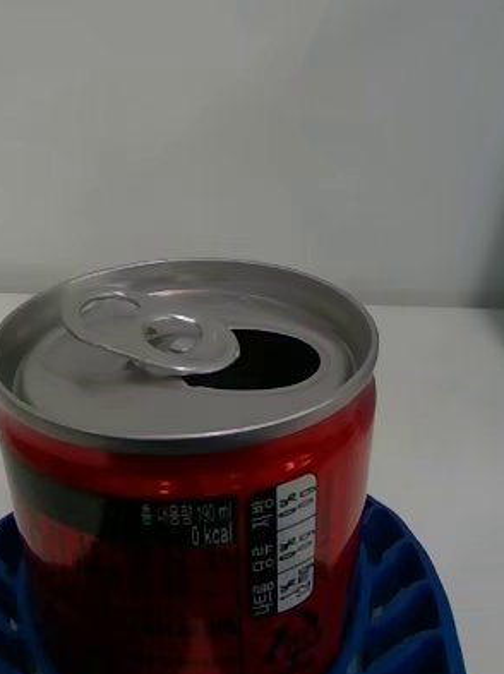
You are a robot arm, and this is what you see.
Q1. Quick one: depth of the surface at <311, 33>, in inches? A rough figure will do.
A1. The distance from the camera to the surface at <311, 33> is 11 inches.

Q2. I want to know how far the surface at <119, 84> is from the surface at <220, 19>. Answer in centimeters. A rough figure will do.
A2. The Euclidean distance from the surface at <119, 84> to the surface at <220, 19> measures 5 centimeters.

